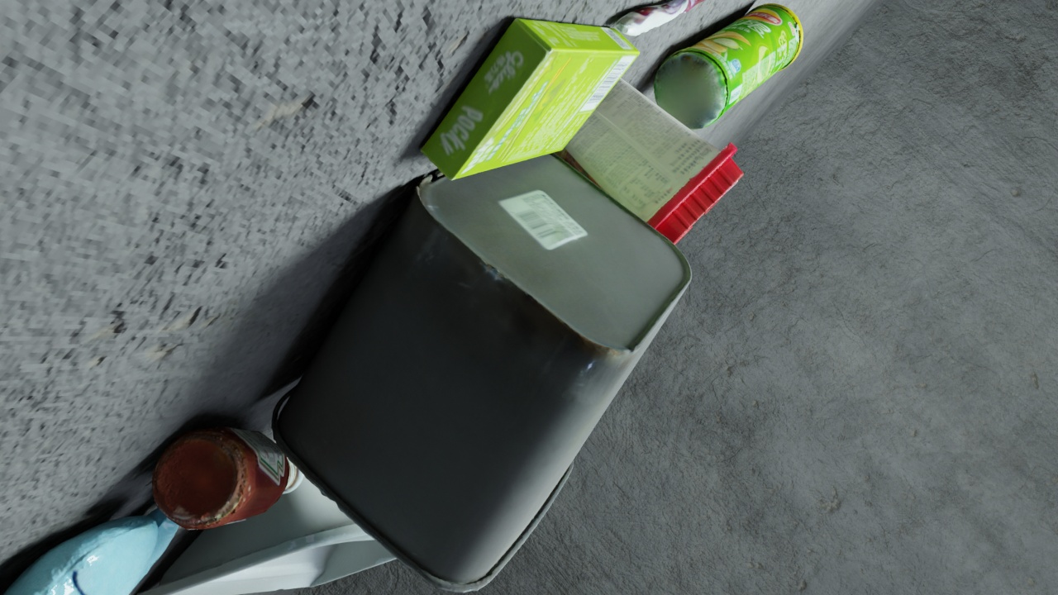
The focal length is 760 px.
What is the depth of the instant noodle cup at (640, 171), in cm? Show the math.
Edges: (595, 109), (718, 200)
True size parallel to the image plane ~ 11.8 cm
Apparent size = sqrt((718 - 595)**2 + (200 - 109)**2) = 153 px
Depth = focal length * true size / apparent size = 760 * 11.8 / 153 = 58.6 cm
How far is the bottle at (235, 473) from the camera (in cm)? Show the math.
Edges: (152, 479), (301, 479)
True size parallel to the image plane ~ 10.4 cm
Apparent size = 301 - 152 = 149 px
Depth = focal length * true size / apparent size = 760 * 10.4 / 149 = 53.0 cm
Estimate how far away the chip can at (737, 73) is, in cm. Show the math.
Edges: (664, 110), (792, 11)
True size parallel to the image plane ~ 15.8 cm
Apparent size = sqrt((792 - 664)**2 + (110 - 11)**2) = 162 px
Depth = focal length * true size / apparent size = 760 * 15.8 / 162 = 74.1 cm
